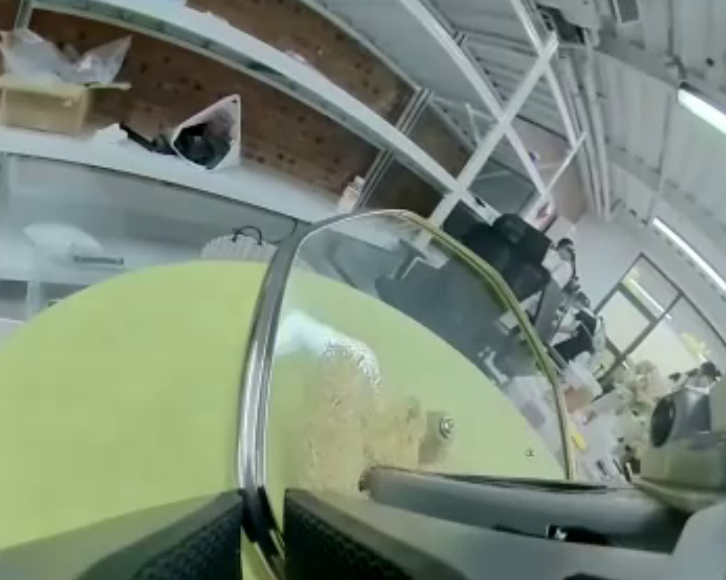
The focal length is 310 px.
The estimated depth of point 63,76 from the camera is 534 millimeters.
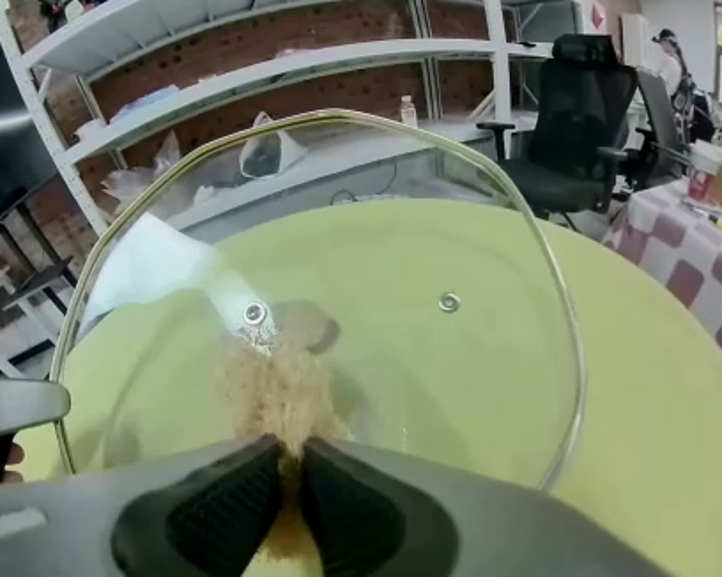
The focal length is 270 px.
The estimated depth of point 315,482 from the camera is 89 millimeters.
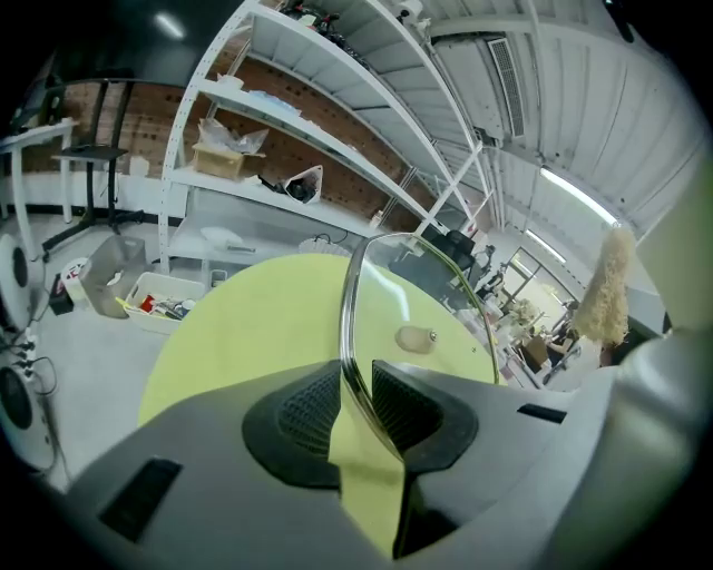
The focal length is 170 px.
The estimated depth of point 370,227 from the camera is 1459 millimeters.
